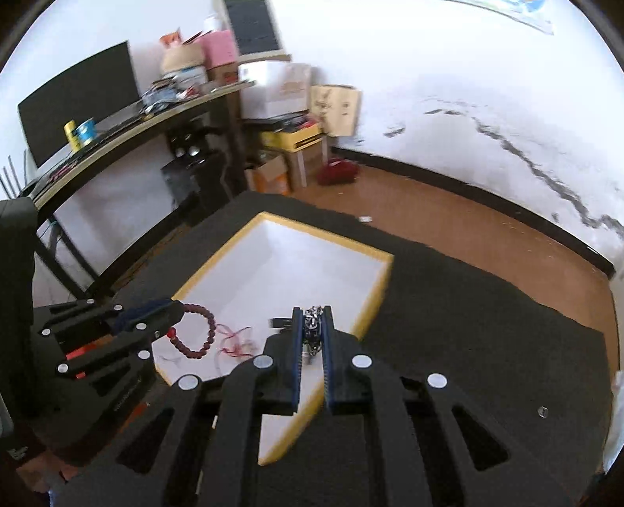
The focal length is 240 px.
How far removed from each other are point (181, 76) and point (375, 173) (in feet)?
4.450

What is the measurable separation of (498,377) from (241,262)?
493 millimetres

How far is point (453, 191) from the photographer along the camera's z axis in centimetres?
134.6

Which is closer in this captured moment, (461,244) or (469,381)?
(469,381)

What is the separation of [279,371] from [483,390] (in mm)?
371

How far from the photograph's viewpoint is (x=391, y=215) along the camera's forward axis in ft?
4.140

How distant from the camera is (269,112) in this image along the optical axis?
115.2 cm

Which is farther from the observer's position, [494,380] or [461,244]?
[461,244]

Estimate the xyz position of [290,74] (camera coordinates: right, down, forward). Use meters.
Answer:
(-0.124, -1.018, 1.095)

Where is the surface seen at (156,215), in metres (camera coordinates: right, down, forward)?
(-0.935, -0.233, 1.220)

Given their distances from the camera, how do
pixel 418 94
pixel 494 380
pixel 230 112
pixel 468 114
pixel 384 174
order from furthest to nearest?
1. pixel 384 174
2. pixel 418 94
3. pixel 468 114
4. pixel 230 112
5. pixel 494 380

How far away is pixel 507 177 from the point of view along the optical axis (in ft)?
3.423

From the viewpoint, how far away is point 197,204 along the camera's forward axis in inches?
44.51

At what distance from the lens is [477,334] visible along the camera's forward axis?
0.323 metres

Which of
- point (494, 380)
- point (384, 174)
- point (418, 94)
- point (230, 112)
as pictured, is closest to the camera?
point (494, 380)

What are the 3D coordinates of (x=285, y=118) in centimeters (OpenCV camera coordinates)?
(-14.0, -72.4, 115.0)

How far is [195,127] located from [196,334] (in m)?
0.958

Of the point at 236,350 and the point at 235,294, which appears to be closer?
the point at 236,350

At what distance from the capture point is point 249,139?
4.612 ft

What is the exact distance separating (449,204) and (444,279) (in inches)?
43.54

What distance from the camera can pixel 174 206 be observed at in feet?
4.256

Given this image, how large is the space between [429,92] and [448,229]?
2.657 ft

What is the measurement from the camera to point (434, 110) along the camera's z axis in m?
1.100
